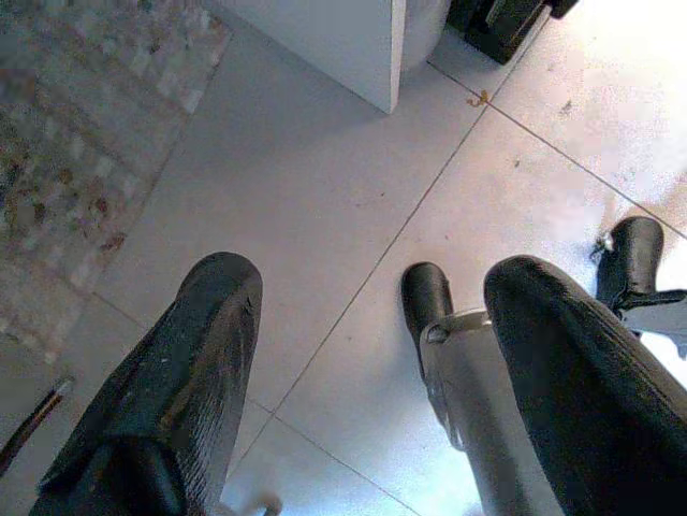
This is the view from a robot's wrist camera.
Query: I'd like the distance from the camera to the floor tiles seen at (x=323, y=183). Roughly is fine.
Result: In camera coordinates, the floor tiles seen at (x=323, y=183) has a depth of 0.62 m.
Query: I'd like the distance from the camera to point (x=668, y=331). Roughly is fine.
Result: In camera coordinates, point (x=668, y=331) has a depth of 0.49 m.
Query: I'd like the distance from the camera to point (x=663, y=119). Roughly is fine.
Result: In camera coordinates, point (x=663, y=119) has a depth of 0.57 m.
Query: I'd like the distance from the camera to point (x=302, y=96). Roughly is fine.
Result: In camera coordinates, point (x=302, y=96) has a depth of 0.61 m.
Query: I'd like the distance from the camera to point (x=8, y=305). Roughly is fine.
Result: In camera coordinates, point (x=8, y=305) has a depth of 0.70 m.
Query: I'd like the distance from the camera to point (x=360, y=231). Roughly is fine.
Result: In camera coordinates, point (x=360, y=231) has a depth of 0.63 m.
